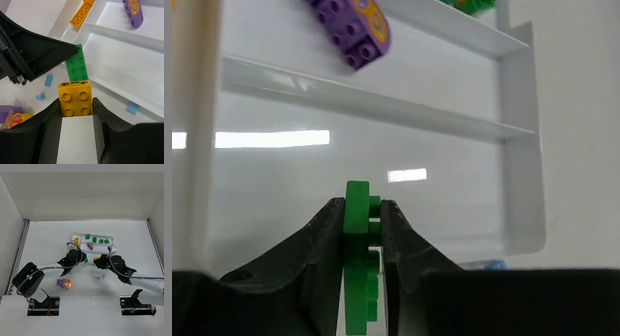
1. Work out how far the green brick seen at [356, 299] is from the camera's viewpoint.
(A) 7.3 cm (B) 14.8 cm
B
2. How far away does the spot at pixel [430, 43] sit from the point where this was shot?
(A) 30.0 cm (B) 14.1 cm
A
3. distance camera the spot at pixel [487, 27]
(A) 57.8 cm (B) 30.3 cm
B
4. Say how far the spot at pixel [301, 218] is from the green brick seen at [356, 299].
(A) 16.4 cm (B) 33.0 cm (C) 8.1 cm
C
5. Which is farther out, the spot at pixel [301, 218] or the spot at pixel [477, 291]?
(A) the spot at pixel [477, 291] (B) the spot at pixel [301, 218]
B
